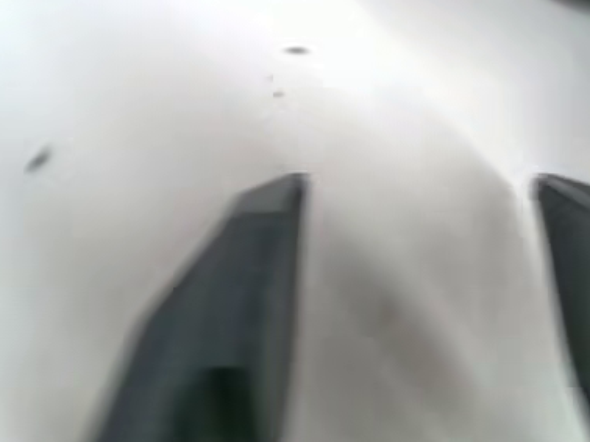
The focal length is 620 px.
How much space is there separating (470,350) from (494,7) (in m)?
0.073

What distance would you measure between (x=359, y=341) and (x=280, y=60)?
0.058 meters

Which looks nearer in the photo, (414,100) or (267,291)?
(267,291)

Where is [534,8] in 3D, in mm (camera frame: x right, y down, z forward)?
(52, -46, 124)

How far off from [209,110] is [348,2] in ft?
0.124

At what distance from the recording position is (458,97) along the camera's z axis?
118mm

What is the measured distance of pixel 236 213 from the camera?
83 millimetres

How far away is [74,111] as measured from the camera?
0.405 feet

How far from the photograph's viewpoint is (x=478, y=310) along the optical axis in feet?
0.340

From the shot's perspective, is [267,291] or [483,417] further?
[483,417]

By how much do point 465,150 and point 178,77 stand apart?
59 mm

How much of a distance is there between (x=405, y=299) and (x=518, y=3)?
0.070 meters

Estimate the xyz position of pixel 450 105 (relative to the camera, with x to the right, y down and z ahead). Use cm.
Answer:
(3.1, -2.3, 11.8)

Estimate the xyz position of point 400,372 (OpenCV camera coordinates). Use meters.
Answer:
(0.017, 0.025, 0.101)

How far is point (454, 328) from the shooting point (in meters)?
0.103

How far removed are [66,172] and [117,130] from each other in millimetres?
12

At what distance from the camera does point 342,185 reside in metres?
0.114

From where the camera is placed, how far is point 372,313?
0.105 m

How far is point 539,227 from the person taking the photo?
4.03 inches

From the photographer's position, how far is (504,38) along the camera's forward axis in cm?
12.2

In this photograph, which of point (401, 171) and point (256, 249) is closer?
point (256, 249)
